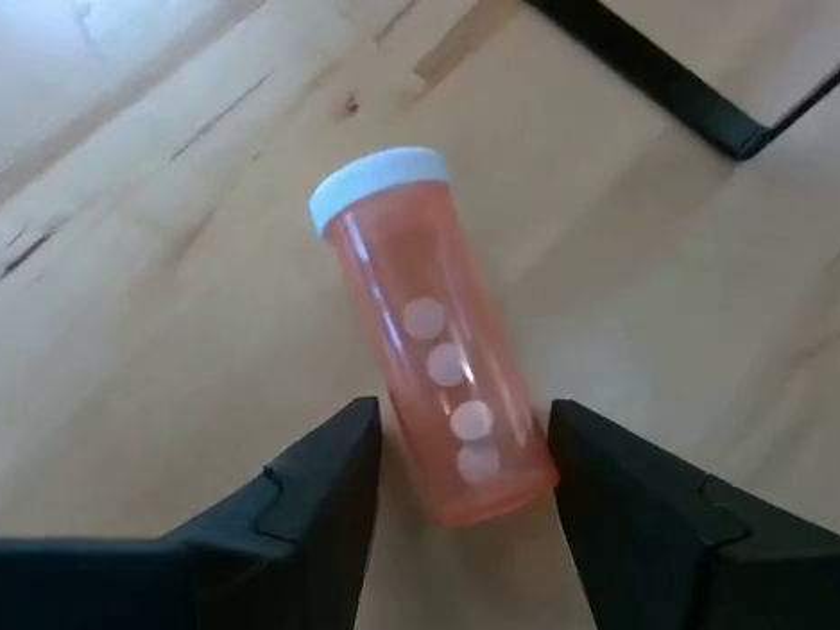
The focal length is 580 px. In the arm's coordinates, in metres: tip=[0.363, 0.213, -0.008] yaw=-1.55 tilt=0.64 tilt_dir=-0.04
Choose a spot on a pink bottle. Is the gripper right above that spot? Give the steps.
Pink bottle: pixel (427, 355)
Where the gripper would land: (474, 427)
Gap right in the image ~ -0.010 m
Gap up in the image ~ 0.011 m
Image right, in the arm's axes = (cos(yaw), sin(yaw)) = (cos(-1.55), sin(-1.55)) = (0.021, -1.000)
Image up, in the arm's axes = (-sin(yaw), cos(yaw)) = (1.000, 0.021)
Move = gap right * image right + gap up * image up = -0.010 * (0.021, -1.000) + 0.011 * (1.000, 0.021) = (0.011, 0.010) m
New position = tip + move = (0.363, 0.213) + (0.011, 0.010) = (0.374, 0.223) m
Distance to move = sqrt(0.011**2 + 0.010**2) = 0.015 m
Lined up (within 0.02 m)? 0.015 < 0.02, so yes
